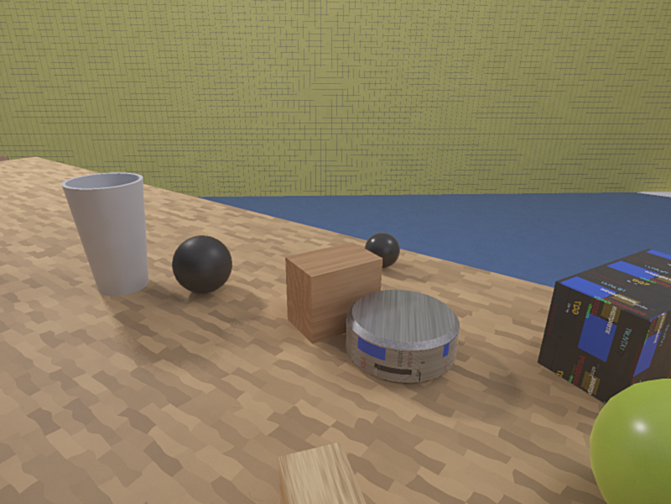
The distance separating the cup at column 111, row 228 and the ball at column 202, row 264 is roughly 8.7 cm.
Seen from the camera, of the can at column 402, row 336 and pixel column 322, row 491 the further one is the can at column 402, row 336.
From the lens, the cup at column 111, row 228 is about 39.4 cm away.
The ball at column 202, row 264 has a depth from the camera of 39.8 cm.
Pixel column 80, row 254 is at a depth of 51.9 cm.
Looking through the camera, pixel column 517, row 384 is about 30.8 cm away.
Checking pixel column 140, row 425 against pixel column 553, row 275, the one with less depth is pixel column 140, row 425.
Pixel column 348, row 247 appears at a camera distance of 38.5 cm.
